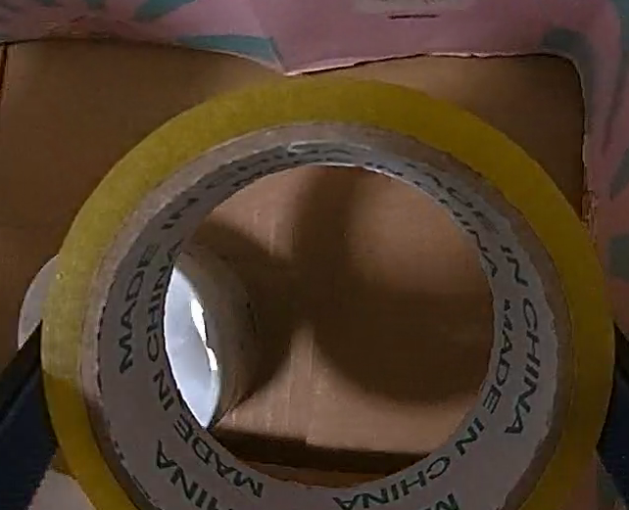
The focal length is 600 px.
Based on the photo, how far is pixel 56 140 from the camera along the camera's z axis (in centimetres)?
19.9

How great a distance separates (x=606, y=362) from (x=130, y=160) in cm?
8.3

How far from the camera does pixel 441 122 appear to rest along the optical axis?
89mm

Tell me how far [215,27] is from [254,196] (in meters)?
0.053

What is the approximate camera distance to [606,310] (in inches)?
3.52

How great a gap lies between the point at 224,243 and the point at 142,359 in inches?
3.16

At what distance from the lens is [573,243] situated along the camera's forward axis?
0.089m

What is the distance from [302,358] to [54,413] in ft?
0.333

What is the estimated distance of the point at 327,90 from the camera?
8.9 cm

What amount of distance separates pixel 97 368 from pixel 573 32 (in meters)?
0.138

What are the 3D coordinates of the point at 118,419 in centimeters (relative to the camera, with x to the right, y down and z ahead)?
(-3.4, 2.9, 9.8)

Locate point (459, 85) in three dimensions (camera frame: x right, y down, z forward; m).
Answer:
(0.043, -0.049, 0.169)

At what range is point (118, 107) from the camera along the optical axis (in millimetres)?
193

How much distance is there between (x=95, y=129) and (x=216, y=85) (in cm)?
4.7

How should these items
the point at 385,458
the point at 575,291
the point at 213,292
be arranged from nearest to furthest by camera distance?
the point at 575,291 < the point at 213,292 < the point at 385,458

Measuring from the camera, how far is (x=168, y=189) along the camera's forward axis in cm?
9.1

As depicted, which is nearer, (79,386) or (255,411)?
(79,386)

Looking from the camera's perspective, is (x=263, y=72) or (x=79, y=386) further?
(x=263, y=72)

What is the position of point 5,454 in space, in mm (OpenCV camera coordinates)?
(-46, 32, 80)

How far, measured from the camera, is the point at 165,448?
0.354 feet

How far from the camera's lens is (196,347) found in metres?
0.151

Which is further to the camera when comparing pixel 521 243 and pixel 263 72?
pixel 263 72

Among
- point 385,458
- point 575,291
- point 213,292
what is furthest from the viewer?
point 385,458
